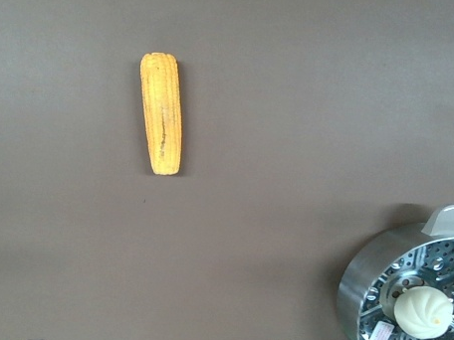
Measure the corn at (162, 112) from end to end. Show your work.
Physical span ≈ 15.4 cm
Edge pixels: (158, 53), (167, 175)
Apparent span = sqrt((167 - 158)^2 + (175 - 53)^2) = 122 px
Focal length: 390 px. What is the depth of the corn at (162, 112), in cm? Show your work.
Distance = focal length * physical span / apparent span = 390 * 15.4 / 122 = 49.2 cm
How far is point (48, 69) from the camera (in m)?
0.513
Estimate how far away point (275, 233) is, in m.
0.567
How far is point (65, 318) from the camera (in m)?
0.598
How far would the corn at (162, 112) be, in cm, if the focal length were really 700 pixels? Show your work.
Distance = focal length * physical span / apparent span = 700 * 15.4 / 122 = 88.4 cm
